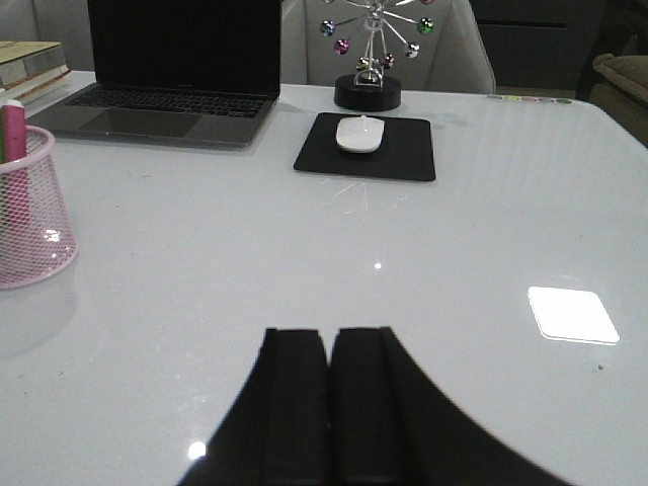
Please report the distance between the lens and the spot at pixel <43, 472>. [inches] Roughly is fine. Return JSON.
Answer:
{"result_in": 10}
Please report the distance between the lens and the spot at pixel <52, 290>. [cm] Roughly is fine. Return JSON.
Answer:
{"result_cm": 38}
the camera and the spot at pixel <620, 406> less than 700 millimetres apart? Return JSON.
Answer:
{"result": true}
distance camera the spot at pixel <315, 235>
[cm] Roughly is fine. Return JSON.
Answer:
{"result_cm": 46}
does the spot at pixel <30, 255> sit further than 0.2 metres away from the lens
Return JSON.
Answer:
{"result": true}
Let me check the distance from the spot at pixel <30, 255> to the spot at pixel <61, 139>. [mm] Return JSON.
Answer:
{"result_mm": 302}
